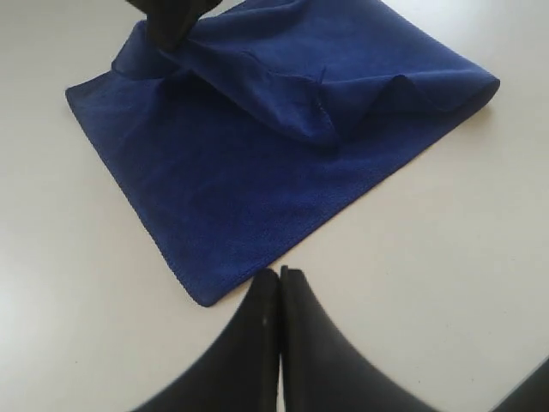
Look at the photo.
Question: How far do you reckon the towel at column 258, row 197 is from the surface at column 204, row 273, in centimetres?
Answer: ~8.0 cm

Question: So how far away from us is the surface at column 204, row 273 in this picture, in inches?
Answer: 13.3 in, roughly.

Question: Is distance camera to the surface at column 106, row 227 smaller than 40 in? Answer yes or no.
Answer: Yes.

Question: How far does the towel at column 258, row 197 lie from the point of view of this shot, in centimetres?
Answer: Roughly 37.0 cm from the viewpoint.

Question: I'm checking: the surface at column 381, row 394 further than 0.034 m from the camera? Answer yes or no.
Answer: Yes.

